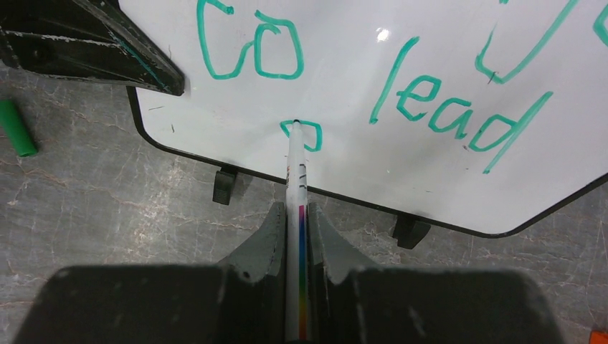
Question: What depth would a depth sensor at the camera report for the white marker @ <295, 172>? (Unit: cm) A rough figure will do. Leave out the unit.
Answer: 15

Question: what depth is pixel <102, 69> at
(Unit: cm) A rough figure will do. Leave out the unit.
Answer: 17

Question: What depth does the camera see the whiteboard @ <358, 50> at? (Unit: cm) A rough figure will do. Leave out the unit.
Answer: 15

Question: Which has the larger depth value, pixel <449, 116> or pixel <74, 123>?
Answer: pixel <74, 123>

Question: What is the distance between the camera and pixel <507, 25>? (Unit: cm) A rough figure will do. Leave out the unit.
Answer: 13

Question: Tell me if pixel <581, 163> is nearer to the camera than 9 cm.
Answer: No

